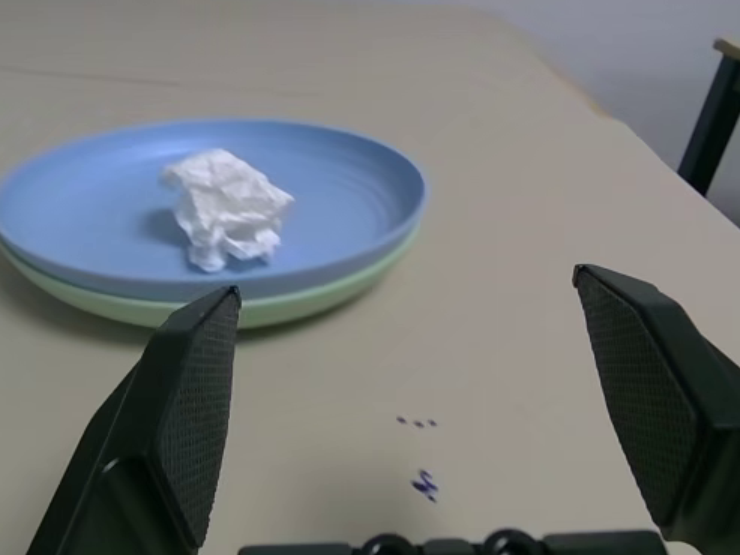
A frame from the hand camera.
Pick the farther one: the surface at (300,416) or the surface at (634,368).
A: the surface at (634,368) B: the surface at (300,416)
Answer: B
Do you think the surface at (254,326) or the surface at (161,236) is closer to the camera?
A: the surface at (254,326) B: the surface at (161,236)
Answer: A
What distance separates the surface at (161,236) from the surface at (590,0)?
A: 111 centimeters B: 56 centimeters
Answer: A
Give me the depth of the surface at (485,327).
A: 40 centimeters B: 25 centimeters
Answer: B
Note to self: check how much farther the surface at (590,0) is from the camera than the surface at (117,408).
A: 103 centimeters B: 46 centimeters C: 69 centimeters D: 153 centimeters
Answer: A
